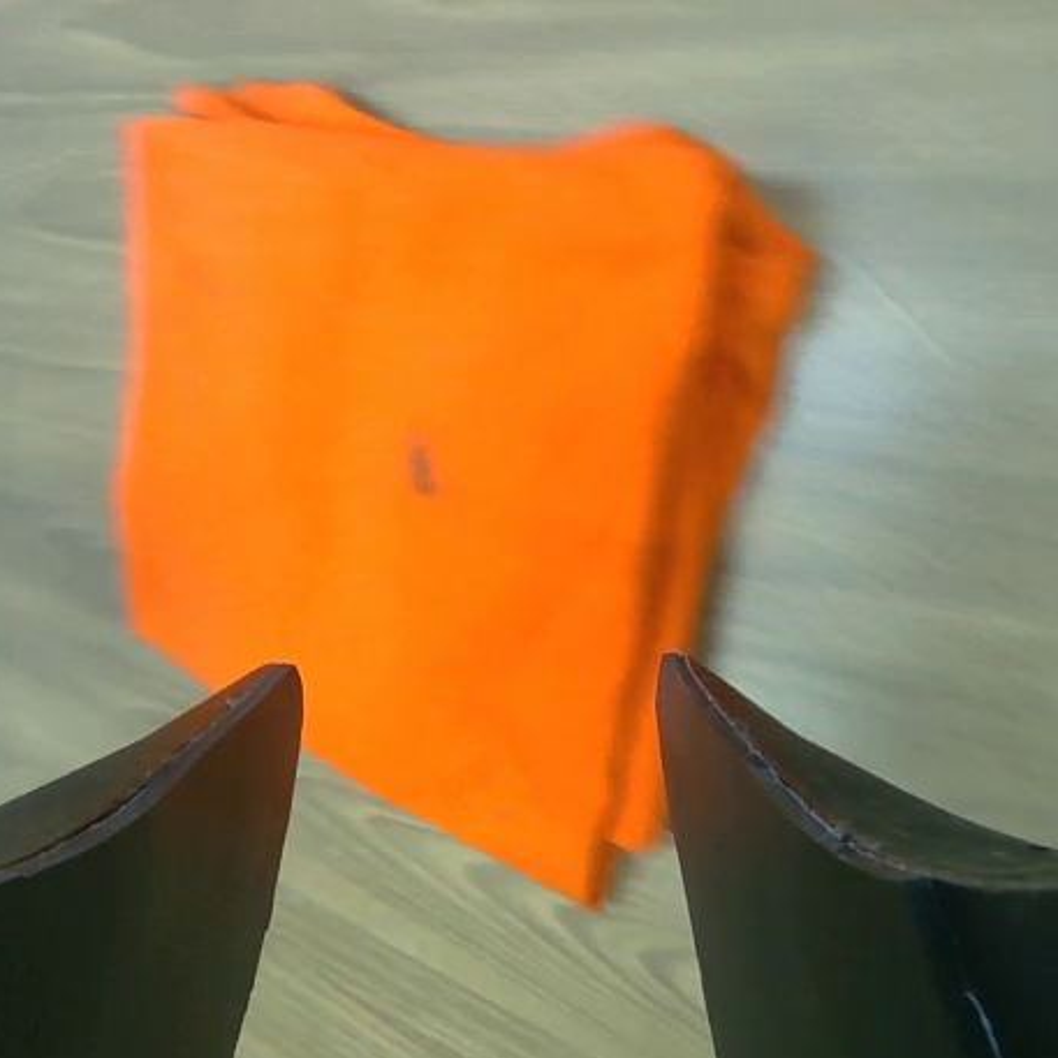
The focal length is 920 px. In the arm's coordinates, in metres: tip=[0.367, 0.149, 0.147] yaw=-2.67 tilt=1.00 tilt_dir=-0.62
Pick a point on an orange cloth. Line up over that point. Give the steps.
Orange cloth: pixel (450, 387)
Where the gripper would land: (748, 621)
Gap right in the image ~ -0.079 m
Gap up in the image ~ 0.067 m
Image right, in the arm's axes = (cos(yaw), sin(yaw)) = (cos(-2.67), sin(-2.67)) = (-0.891, -0.454)
Image up, in the arm's axes = (-sin(yaw), cos(yaw)) = (0.454, -0.891)
Move = gap right * image right + gap up * image up = -0.079 * (-0.891, -0.454) + 0.067 * (0.454, -0.891) = (0.101, -0.024) m
Goal = tip + move = (0.367, 0.149) + (0.101, -0.024) = (0.468, 0.125) m
Length of the move = sqrt(0.101**2 + (-0.024)**2) = 0.104 m
Lined up before moving (within 0.02 m)? 0.104 >= 0.02, so no
